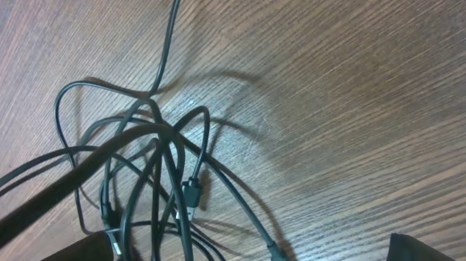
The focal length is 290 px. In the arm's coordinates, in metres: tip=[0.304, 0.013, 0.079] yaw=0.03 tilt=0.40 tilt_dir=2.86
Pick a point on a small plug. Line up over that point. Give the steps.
Small plug: pixel (279, 258)
Where the gripper would land: (310, 157)
Offset right in the picture ≈ -0.016 m
Offset up in the picture ≈ -0.077 m
Picture right, in the arm's axes = (cos(yaw), sin(yaw)) = (cos(0.03), sin(0.03)) = (1.000, 0.030)
Picture up, in the arm's axes = (-sin(yaw), cos(yaw)) = (-0.030, 1.000)
Move = offset right × picture right + offset up × picture up = -0.016 × (1.000, 0.030) + (-0.077) × (-0.030, 1.000) = (-0.014, -0.077) m
Target = tip + move = (0.304, 0.013) + (-0.014, -0.077) = (0.290, -0.064) m
Distance to move = √((-0.014)² + (-0.077)²) = 0.078 m
Already lined up (within 0.02 m)? 0.078 ≥ 0.02, so no
